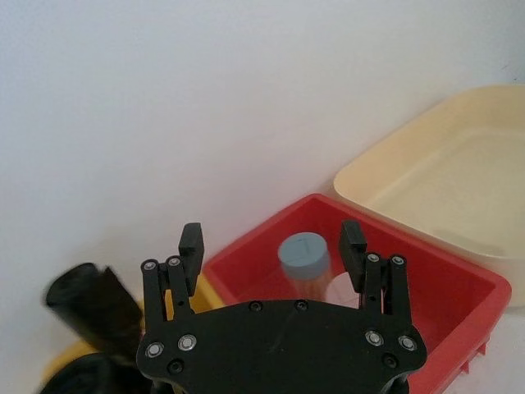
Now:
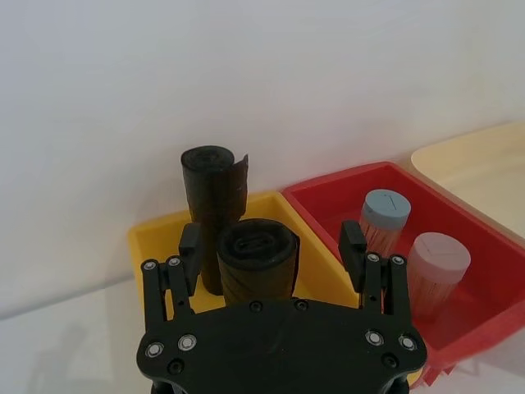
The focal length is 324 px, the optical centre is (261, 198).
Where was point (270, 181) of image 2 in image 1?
hidden
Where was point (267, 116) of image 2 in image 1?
[144, 209]
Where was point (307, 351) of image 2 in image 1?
on the gripper
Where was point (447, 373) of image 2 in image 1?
out of view
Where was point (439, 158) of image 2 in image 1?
[368, 168]
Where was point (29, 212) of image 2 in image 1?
out of view
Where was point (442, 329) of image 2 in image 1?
hidden
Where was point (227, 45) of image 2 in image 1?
[58, 167]
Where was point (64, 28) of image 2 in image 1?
out of view
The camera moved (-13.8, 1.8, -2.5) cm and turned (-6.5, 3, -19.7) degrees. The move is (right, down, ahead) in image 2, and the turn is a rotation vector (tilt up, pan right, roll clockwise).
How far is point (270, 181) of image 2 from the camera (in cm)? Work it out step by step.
Same point in image 1: hidden, so can't triangulate
Depth ≈ 41.2 cm
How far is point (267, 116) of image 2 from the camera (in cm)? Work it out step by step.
Same point in image 1: (144, 209)
Lens distortion: small
With the camera's turn undone = (144, 209) rotated by (6.5, -3, 19.7) degrees = (133, 128)
Shift in x = 133 − 267 = -134 px
Pixels from centre = 133 − 261 = -128 px
Depth = (focal length × move right − pixels from centre × move ahead) / shift = (324 × (-13.8) − (-128) × (-2.5)) / (-134) = (-4471.2 − 320) / (-134) = -4791.2 / (-134) = 35.8 cm
